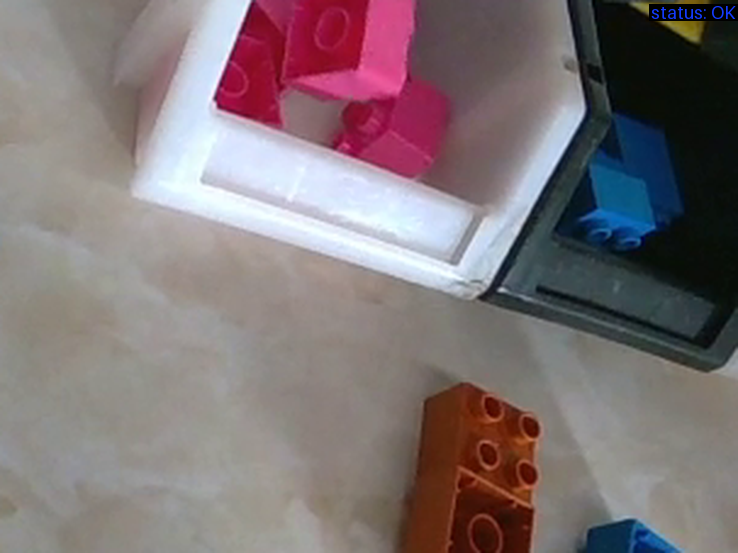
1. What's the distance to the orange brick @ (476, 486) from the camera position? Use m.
0.286 m
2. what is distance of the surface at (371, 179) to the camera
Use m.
0.277 m
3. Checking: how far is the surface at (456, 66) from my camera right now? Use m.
0.338 m
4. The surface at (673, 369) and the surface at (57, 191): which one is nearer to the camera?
the surface at (57, 191)
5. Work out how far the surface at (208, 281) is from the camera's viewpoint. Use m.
0.284 m
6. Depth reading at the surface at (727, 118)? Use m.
0.393 m
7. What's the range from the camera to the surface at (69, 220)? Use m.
0.263 m
